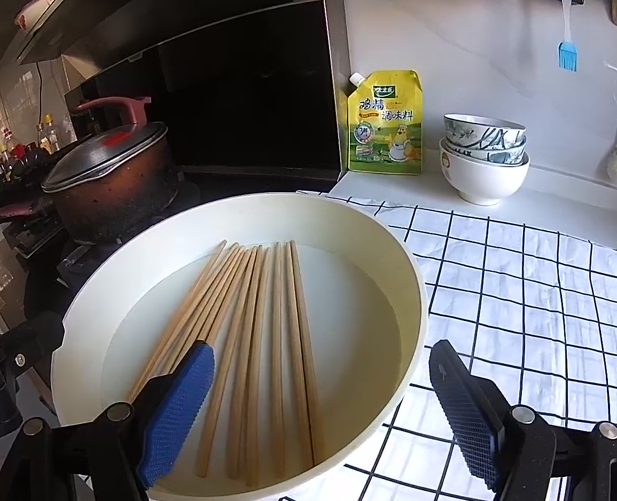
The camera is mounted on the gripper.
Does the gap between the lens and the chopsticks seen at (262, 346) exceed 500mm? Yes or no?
no

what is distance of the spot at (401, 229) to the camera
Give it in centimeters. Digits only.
37.9

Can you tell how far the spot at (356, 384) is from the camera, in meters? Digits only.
0.212

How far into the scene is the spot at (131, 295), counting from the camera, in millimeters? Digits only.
302

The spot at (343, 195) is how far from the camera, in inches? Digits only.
19.1

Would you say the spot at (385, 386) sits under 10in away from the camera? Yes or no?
yes

